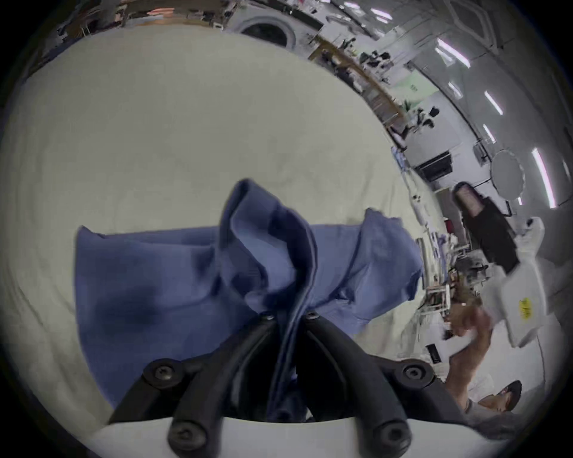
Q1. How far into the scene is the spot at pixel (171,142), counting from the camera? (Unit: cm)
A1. 12.8

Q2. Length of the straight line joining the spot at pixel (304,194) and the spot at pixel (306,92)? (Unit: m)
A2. 0.344

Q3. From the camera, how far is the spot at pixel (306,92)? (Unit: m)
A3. 0.346

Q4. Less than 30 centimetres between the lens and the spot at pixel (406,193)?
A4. No.

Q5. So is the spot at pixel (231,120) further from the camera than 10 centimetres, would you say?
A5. Yes.

